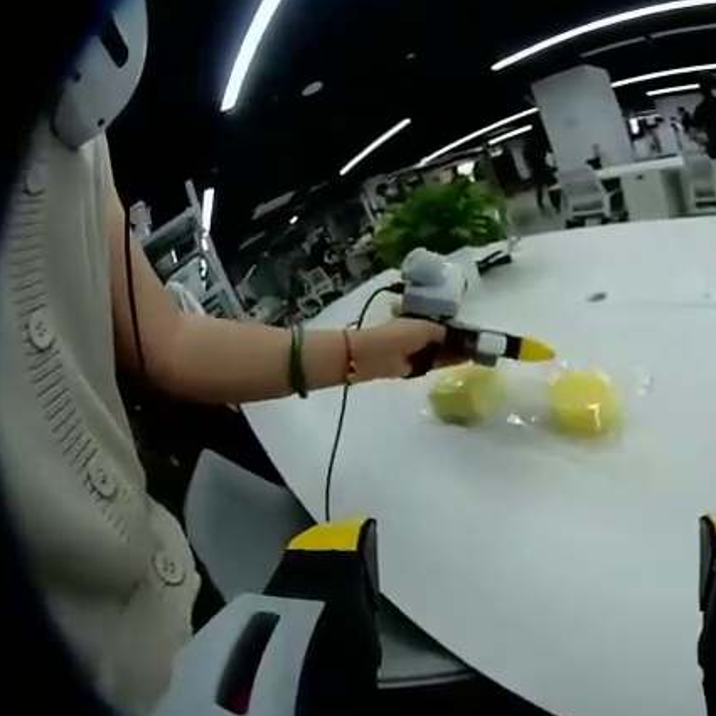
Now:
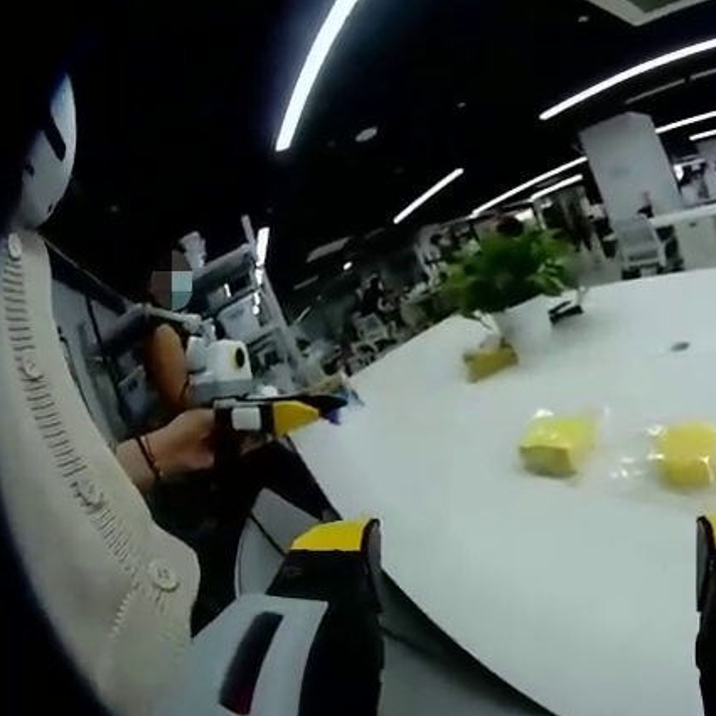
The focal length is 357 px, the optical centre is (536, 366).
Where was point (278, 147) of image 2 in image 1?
[223, 107]
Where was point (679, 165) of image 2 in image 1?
[635, 119]
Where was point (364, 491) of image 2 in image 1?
[302, 447]
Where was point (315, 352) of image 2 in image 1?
[262, 310]
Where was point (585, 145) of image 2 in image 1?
[537, 96]
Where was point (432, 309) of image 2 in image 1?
[377, 260]
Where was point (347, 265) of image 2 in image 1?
[293, 219]
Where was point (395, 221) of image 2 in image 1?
[340, 173]
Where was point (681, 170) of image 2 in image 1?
[636, 124]
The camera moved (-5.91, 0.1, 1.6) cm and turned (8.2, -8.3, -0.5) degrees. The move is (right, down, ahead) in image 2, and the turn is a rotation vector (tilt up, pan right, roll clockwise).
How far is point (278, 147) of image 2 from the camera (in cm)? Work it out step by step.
Same point in image 1: (223, 107)
Lens distortion: too large to triangulate
Estimated depth ≈ 183.0 cm
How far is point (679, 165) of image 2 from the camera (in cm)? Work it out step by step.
Same point in image 1: (635, 119)
Lens distortion: too large to triangulate
Estimated depth ≈ 497.2 cm
